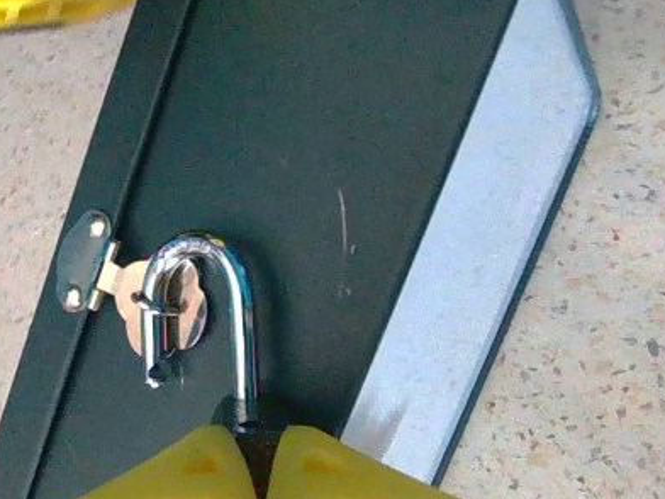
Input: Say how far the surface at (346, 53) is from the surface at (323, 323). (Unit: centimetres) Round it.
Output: 4
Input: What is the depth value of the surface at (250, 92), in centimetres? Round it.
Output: 12
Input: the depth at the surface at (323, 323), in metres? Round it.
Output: 0.11
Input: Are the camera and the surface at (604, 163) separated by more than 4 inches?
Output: yep
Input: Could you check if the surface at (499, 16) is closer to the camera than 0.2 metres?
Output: yep
